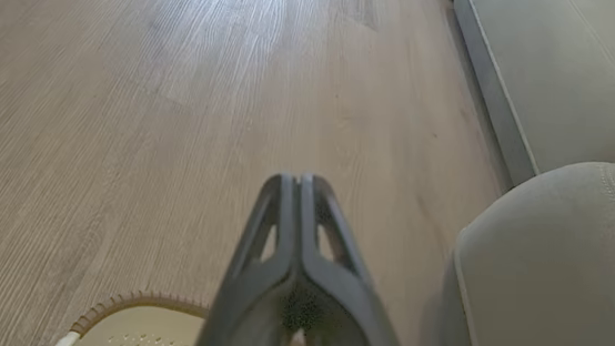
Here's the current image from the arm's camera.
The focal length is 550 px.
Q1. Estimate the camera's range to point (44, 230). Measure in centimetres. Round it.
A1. Around 58 centimetres.

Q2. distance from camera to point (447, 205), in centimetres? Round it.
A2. Around 100 centimetres.

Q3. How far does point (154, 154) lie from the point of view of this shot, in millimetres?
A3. Around 726 millimetres.

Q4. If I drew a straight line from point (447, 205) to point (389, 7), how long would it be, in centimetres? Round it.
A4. Around 74 centimetres.

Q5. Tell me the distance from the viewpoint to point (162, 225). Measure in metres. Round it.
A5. Around 0.66 metres.

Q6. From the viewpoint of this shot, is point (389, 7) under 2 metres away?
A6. Yes.

